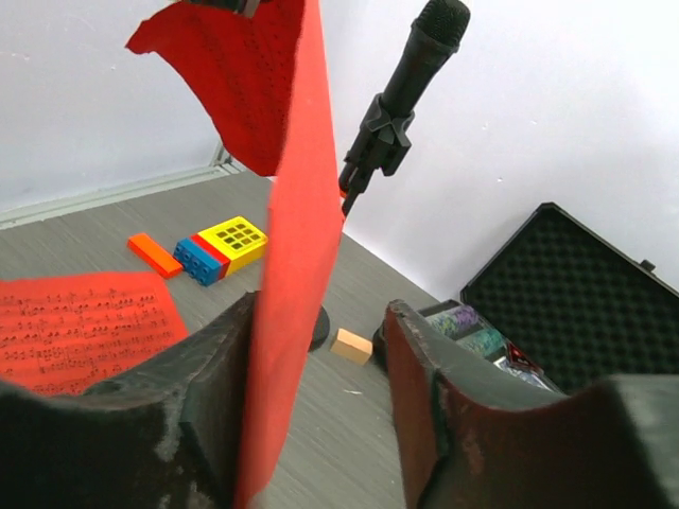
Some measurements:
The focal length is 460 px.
What depth does the camera see point <642, 57> at? (in inches) Digits only. 25.1
Check whether the distance from the camera to point <543, 150> is below 39 inches. Reply YES or NO. YES.
Estimate the extra distance from the camera to point <31, 246> compared with point <192, 480>. (in inches) Digits only. 17.4
